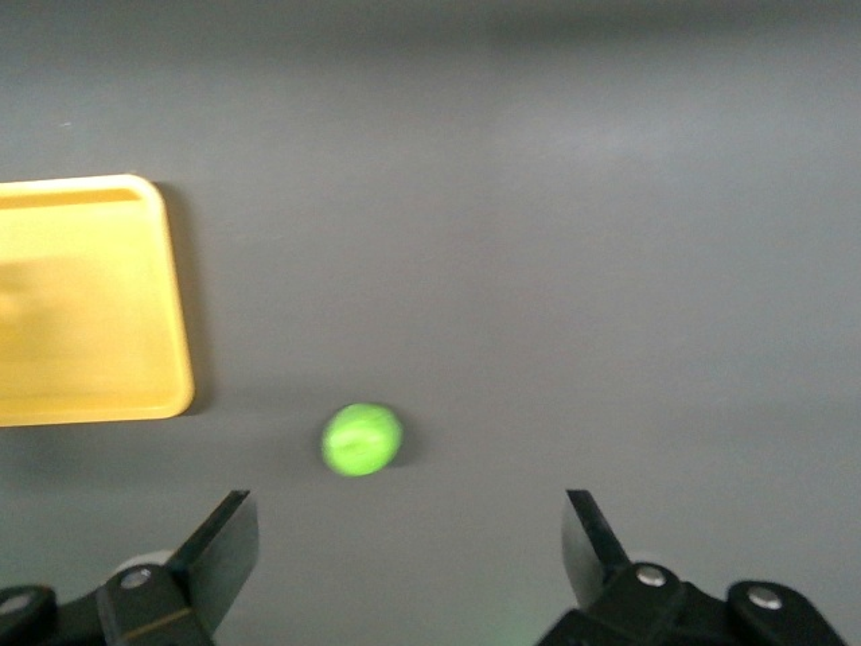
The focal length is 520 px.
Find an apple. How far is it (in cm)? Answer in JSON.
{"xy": [362, 442], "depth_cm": 54.1}
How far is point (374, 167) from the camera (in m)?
0.55
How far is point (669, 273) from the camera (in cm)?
56.4
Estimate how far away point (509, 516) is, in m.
0.62
